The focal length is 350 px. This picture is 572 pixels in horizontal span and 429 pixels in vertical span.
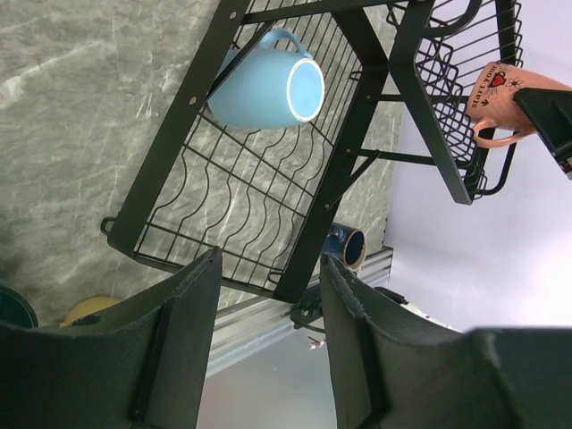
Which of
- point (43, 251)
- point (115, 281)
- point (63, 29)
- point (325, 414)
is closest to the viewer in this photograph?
point (63, 29)

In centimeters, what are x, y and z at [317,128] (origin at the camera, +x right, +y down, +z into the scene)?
(5.2, -14.0, 55.4)

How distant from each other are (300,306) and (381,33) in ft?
1.710

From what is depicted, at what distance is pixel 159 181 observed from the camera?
0.312 meters

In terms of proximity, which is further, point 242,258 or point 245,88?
point 242,258

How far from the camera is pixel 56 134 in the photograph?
29.8cm

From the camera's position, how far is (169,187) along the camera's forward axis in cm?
38.1

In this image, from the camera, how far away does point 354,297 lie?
94mm

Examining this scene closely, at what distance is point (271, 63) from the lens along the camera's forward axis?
1.055ft

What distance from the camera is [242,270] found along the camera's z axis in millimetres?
504

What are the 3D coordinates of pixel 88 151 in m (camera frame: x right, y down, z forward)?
(-0.181, -0.060, 0.319)

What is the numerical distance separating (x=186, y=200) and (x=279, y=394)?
440 millimetres

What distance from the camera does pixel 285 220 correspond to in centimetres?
54.4

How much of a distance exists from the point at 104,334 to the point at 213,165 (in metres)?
0.378

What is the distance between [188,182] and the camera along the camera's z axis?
40.0 centimetres

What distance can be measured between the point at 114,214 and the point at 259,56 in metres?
0.212

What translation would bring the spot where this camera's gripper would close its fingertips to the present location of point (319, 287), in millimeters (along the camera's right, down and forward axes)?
(71, 114, 506)

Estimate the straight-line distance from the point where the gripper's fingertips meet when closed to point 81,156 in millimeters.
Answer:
256

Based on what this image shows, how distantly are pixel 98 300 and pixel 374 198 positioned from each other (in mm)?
581

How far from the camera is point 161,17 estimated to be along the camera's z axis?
0.341m

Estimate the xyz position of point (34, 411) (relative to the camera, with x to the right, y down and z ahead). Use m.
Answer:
(-0.032, 0.025, 0.044)

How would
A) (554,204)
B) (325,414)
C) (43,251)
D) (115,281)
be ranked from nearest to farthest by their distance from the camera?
(43,251) < (115,281) < (554,204) < (325,414)

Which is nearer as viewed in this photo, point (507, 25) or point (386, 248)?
point (507, 25)

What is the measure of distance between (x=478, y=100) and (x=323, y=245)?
0.274 metres

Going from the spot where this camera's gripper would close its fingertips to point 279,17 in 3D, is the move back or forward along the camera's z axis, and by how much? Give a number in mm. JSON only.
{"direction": "forward", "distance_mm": 157}

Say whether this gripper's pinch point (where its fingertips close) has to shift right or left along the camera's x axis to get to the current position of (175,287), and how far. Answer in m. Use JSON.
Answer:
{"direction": "left", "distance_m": 0.025}
